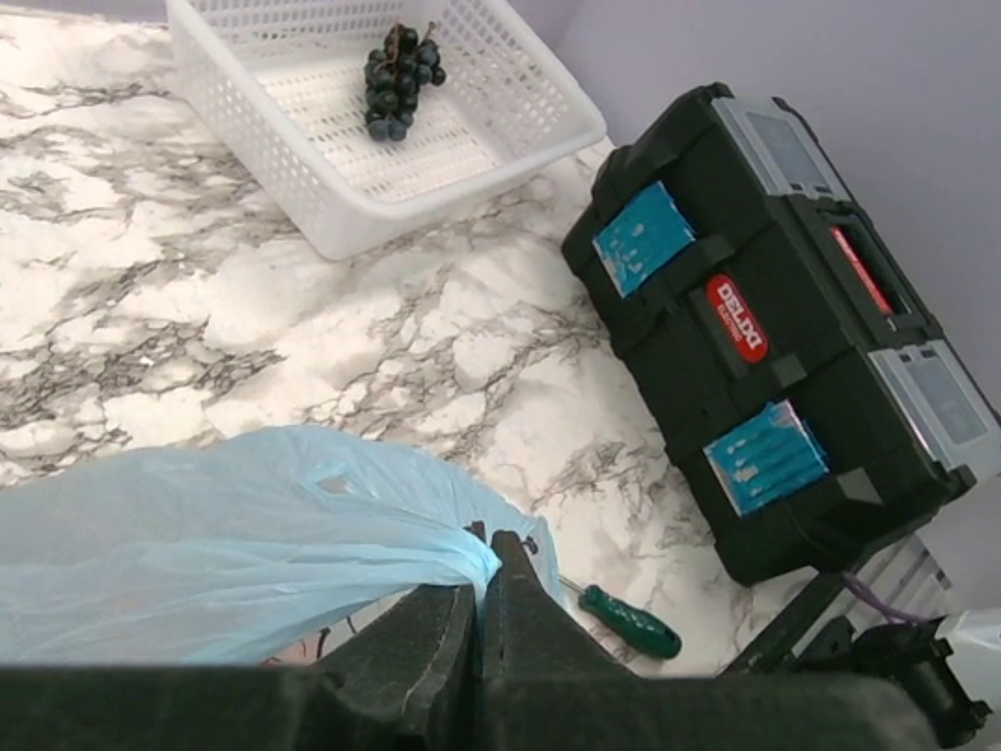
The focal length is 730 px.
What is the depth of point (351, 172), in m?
0.643
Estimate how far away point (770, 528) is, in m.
0.594
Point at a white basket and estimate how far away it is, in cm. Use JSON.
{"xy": [474, 150], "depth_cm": 75.0}
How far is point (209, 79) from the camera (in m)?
0.531
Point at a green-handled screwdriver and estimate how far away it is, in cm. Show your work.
Position in the image: (636, 625)
Edge pixels: (578, 597), (679, 650)
Size in pixels = sqrt((679 - 578)^2 + (650 - 597)^2) = 114 px
True size: about 8.8 cm
Depth = focal length * true size / size in pixels = 730 * 8.8 / 114 = 56.4 cm
